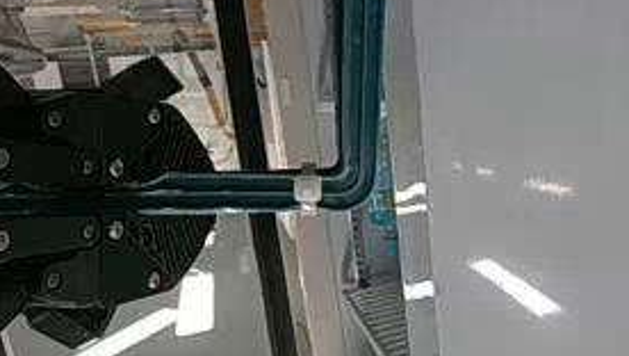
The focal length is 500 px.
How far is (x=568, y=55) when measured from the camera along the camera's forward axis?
22.2 cm

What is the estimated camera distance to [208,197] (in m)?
0.148

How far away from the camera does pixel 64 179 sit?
0.423ft

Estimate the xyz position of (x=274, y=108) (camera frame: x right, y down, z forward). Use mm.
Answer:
(-55, -100, 734)

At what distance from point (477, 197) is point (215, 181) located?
13.0 cm

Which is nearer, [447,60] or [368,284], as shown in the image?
[447,60]

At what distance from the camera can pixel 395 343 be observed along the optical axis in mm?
548

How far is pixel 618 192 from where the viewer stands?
0.775 feet

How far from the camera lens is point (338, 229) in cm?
74.8

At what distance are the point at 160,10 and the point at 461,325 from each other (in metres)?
0.679

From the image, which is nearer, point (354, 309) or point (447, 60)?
point (447, 60)

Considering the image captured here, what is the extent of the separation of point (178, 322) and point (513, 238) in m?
0.726

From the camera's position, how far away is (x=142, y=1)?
2.477ft

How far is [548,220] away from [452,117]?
0.073 m

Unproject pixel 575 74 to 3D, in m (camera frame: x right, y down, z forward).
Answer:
(0.124, -0.050, 0.224)

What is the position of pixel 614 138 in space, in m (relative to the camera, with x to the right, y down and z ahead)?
(0.149, -0.020, 0.231)

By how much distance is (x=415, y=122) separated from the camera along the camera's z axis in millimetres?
221

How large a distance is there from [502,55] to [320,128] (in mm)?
517

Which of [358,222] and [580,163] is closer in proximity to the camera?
[580,163]

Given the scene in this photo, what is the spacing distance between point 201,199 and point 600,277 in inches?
8.28

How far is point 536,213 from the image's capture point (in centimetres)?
23.1
